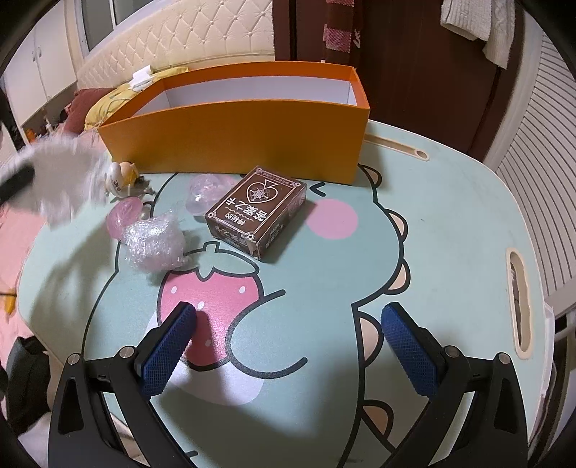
please estimate depth for the point at (122, 148)
a: 15 centimetres
b: 9 centimetres
a
please estimate depth for the point at (283, 173)
a: 25 centimetres
b: 17 centimetres
b
please estimate depth for the point at (449, 323)
a: 10 centimetres
b: 43 centimetres
c: 21 centimetres
d: 5 centimetres
a
please estimate depth for the point at (299, 228)
a: 68 centimetres
b: 31 centimetres
c: 14 centimetres
d: 7 centimetres
c
please estimate depth for the point at (248, 296)
a: 12 centimetres
b: 8 centimetres
c: 18 centimetres
a
please estimate depth for the point at (189, 396)
a: 9 centimetres
b: 2 centimetres
c: 5 centimetres
a
